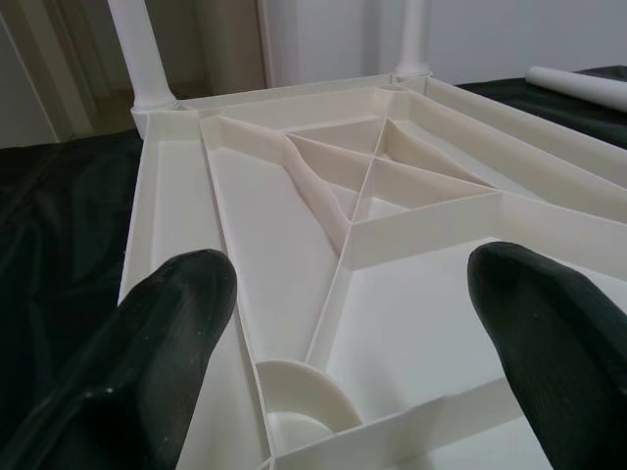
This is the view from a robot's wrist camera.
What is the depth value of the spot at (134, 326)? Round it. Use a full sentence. Looking through the camera, the spot at (134, 326) is about 0.06 meters away.
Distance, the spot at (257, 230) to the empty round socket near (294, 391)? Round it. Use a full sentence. In the real scene, the spot at (257, 230) and the empty round socket near (294, 391) are separated by 0.13 meters, point to point.
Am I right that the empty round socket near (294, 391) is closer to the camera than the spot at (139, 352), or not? No
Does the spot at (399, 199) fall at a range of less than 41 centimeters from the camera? Yes
